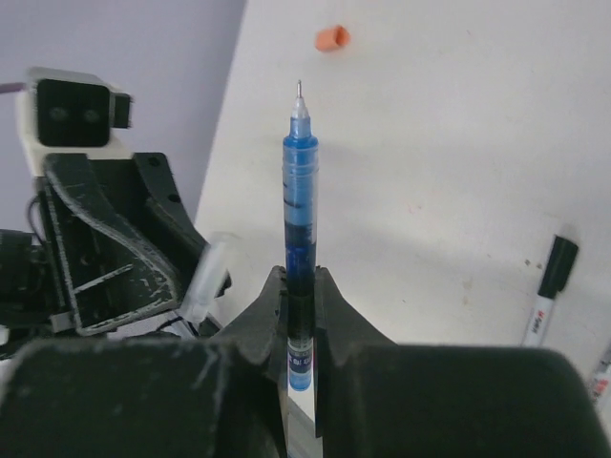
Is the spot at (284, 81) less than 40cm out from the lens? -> No.
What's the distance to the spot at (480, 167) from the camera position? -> 29.7cm.
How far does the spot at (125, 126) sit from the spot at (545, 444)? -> 27.4cm.
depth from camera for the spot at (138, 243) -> 16.8cm.
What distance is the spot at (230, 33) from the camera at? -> 75.3cm.
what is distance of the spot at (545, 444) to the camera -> 2.9cm.
